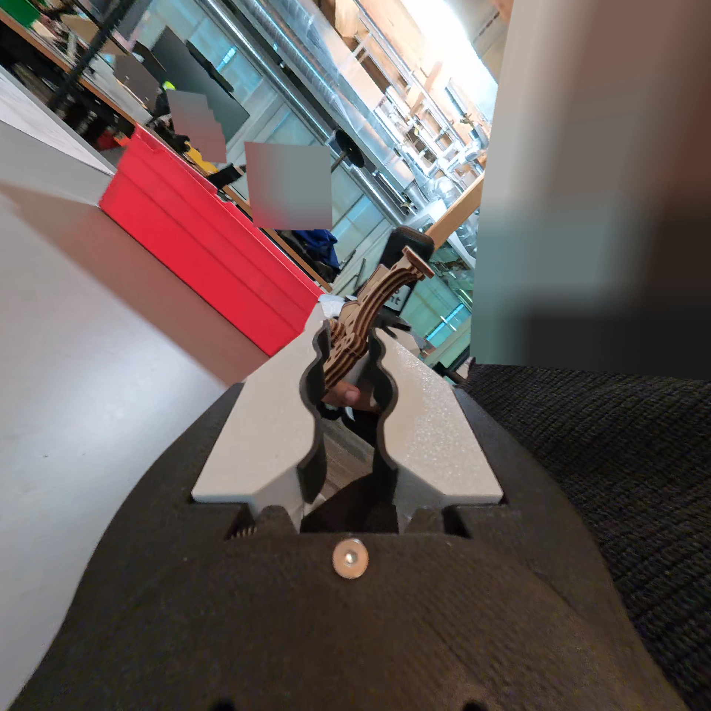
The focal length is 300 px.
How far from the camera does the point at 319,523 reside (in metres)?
0.212

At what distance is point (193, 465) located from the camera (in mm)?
70

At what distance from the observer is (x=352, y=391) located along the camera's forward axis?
252 millimetres

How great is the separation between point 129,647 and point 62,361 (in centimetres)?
17.6

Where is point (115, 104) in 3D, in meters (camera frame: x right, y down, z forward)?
(-1.627, -1.705, 2.024)

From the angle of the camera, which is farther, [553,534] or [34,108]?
[34,108]

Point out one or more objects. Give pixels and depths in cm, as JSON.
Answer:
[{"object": "layered wooden model", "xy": [356, 331], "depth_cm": 14.7}]

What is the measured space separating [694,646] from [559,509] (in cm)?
10.7

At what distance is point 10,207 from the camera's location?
226mm

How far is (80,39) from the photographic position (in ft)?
6.273

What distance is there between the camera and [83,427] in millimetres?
141

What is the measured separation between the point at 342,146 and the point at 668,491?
371.5 cm

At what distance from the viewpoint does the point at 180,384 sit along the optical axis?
0.711 ft

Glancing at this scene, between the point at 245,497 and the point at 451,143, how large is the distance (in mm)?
4888

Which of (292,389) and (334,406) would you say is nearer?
(292,389)

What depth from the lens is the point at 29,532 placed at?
0.329 feet

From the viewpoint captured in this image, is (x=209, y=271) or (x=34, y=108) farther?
(x=34, y=108)

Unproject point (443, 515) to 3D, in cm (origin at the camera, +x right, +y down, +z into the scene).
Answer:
(1.8, 3.4, 6.3)
